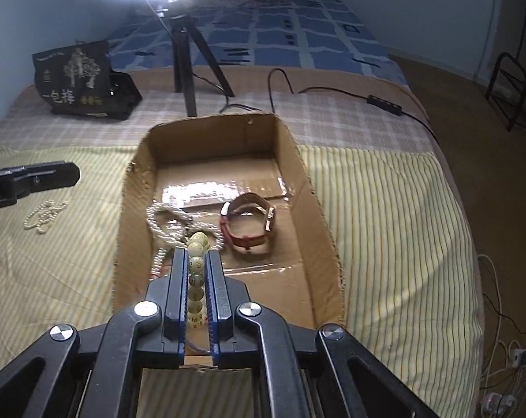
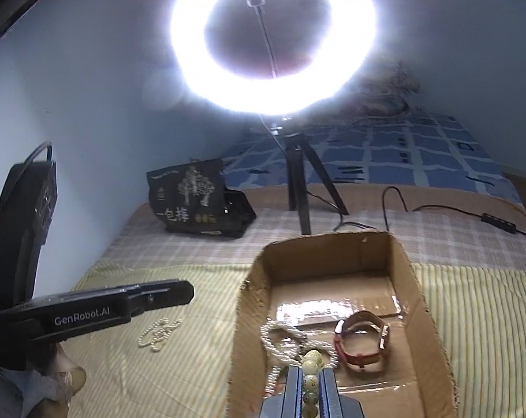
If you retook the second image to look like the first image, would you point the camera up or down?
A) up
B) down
B
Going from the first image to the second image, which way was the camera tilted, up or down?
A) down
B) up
B
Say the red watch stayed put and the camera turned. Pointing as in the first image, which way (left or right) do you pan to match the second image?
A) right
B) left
B
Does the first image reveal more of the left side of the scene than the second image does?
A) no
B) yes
A
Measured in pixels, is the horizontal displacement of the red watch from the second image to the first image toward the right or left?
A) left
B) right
A
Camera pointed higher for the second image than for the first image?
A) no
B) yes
B
